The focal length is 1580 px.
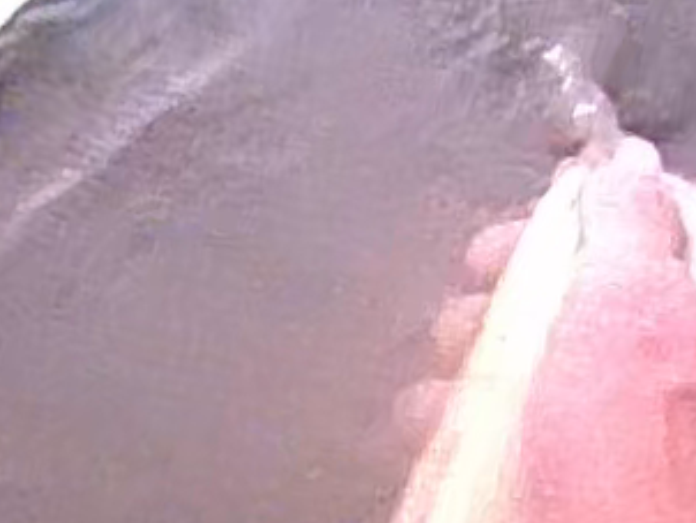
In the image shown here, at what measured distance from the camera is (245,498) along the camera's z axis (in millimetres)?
497

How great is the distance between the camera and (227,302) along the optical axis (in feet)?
1.62

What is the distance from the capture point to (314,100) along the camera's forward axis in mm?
491

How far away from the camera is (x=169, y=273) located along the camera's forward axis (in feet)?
1.61

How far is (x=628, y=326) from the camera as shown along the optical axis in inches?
13.65

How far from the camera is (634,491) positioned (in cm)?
32.8

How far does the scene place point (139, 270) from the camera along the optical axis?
491 millimetres

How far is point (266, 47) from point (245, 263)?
0.07 m

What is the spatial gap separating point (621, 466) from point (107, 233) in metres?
0.21

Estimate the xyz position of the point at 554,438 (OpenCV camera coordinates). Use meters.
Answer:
(0.046, 0.040, 0.349)

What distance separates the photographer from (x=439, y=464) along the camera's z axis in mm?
376

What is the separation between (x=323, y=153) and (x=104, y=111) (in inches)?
2.65

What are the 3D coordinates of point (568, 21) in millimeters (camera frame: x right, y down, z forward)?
(63, -69, 450)

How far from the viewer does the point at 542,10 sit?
449 millimetres

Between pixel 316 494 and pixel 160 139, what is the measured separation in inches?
4.75

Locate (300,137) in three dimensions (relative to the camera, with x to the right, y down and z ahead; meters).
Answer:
(-0.014, -0.038, 0.491)
